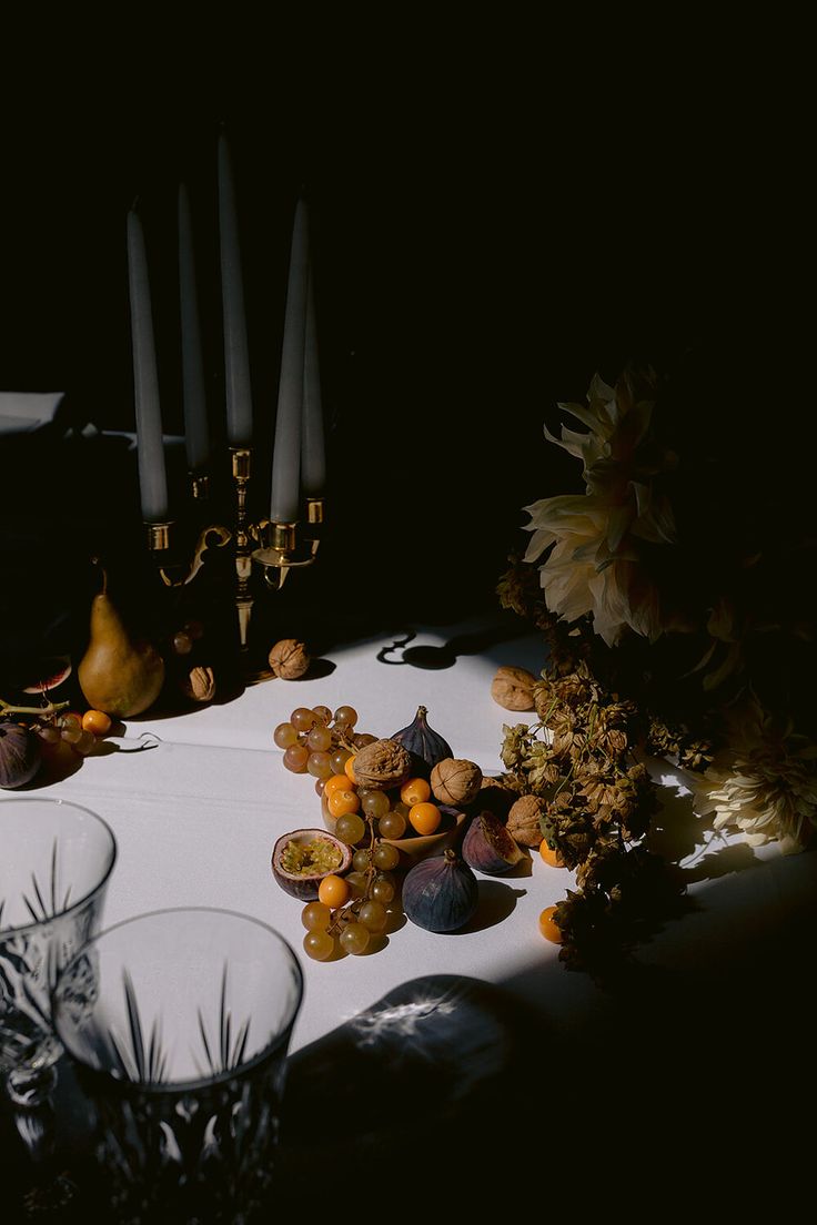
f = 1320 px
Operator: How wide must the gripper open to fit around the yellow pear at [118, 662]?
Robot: 60 millimetres
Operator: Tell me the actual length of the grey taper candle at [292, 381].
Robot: 232 millimetres
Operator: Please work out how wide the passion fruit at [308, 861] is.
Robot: 50 millimetres
